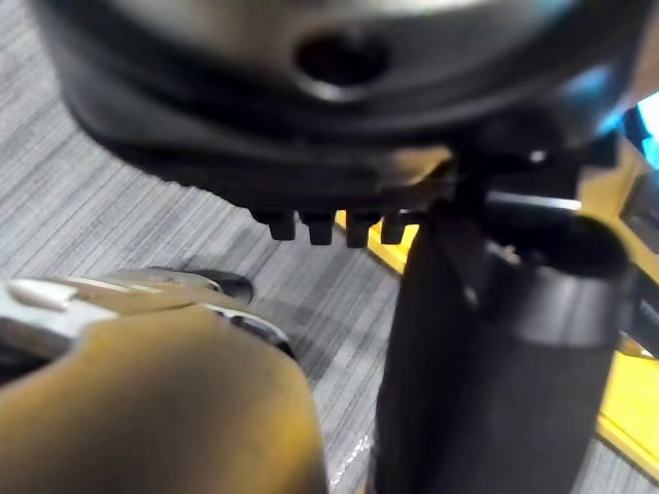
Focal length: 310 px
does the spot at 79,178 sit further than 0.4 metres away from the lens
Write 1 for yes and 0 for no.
1
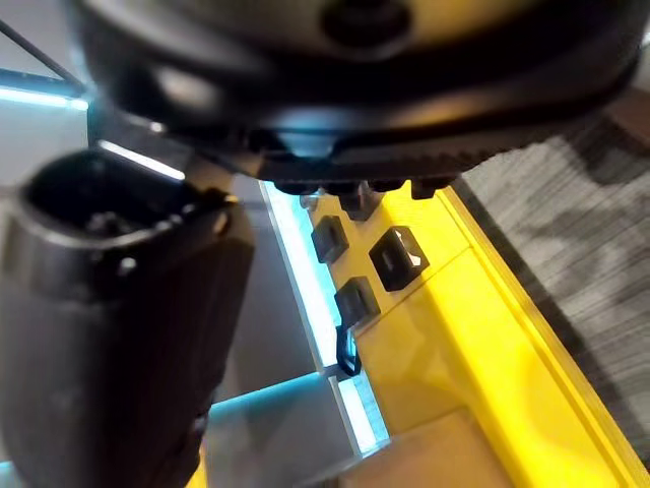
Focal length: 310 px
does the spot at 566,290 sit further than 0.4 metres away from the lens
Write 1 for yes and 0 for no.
1
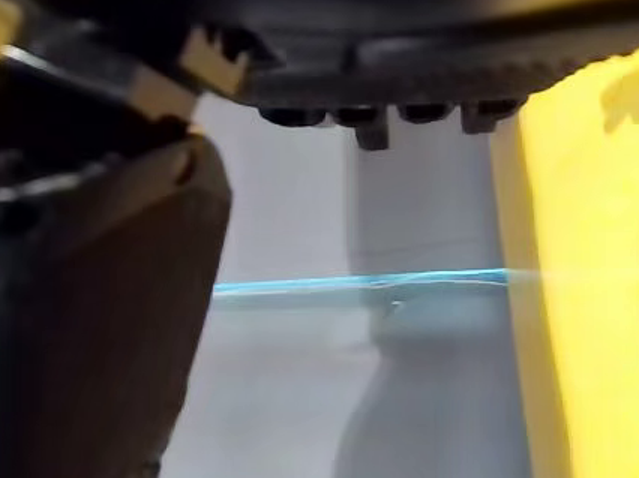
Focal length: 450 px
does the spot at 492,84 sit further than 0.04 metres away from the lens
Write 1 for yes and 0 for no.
1
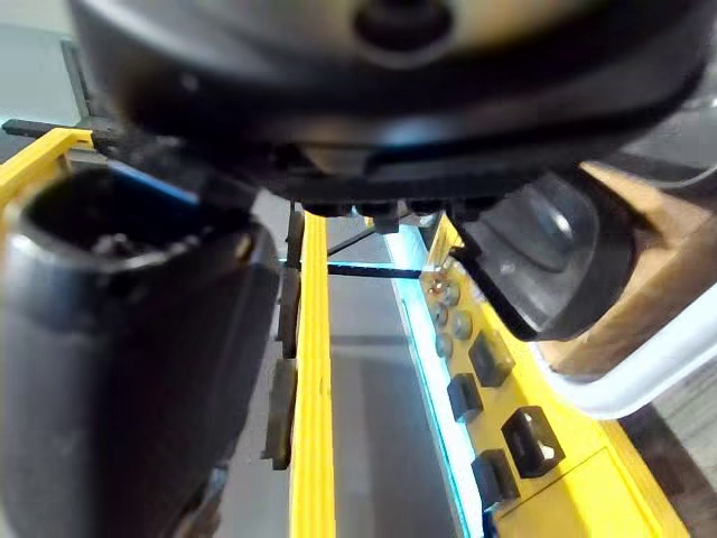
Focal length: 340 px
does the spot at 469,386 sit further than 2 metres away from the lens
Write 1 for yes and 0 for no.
0
